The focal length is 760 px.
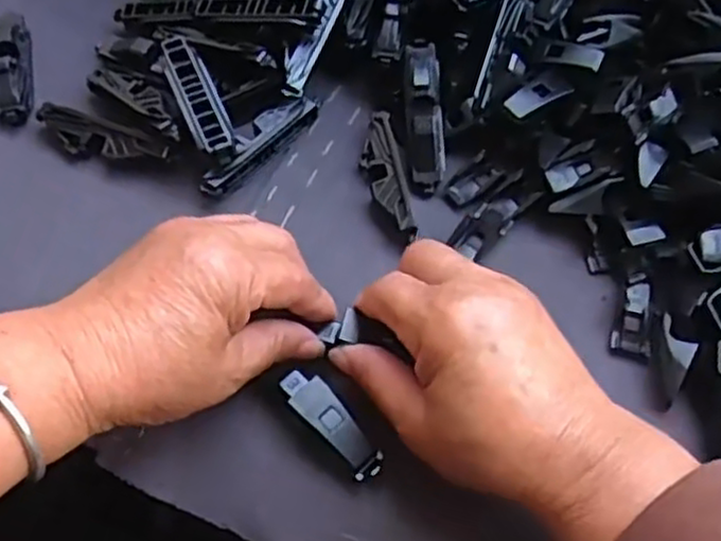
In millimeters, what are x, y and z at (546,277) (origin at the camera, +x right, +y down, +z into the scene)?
(93, 3, 378)

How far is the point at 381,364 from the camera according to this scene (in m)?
0.314

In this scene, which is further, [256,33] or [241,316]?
[256,33]

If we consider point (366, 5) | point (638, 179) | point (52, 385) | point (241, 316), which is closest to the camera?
point (52, 385)

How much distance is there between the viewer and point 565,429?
0.888 feet

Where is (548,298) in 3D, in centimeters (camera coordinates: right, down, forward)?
(9.3, 1.4, 37.4)

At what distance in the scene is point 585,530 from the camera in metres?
0.261

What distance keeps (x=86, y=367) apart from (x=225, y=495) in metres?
0.104

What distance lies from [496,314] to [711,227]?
0.137 m

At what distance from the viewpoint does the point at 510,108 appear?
1.258 feet

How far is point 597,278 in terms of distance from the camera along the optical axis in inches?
14.90

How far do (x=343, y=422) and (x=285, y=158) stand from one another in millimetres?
155

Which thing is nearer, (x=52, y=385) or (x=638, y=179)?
(x=52, y=385)

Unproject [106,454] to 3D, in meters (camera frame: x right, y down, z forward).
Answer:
(-0.115, 0.083, 0.342)

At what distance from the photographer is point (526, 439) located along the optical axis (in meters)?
0.269

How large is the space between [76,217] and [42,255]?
25 mm

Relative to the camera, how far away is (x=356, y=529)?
12.76 inches

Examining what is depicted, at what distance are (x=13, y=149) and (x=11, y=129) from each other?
0.011m

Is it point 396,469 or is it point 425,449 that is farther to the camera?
point 396,469

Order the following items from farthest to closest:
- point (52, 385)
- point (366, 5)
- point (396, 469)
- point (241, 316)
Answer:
point (366, 5), point (396, 469), point (241, 316), point (52, 385)

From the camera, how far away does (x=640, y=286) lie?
1.222ft

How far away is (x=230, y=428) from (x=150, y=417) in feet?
0.210

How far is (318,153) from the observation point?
0.410 m
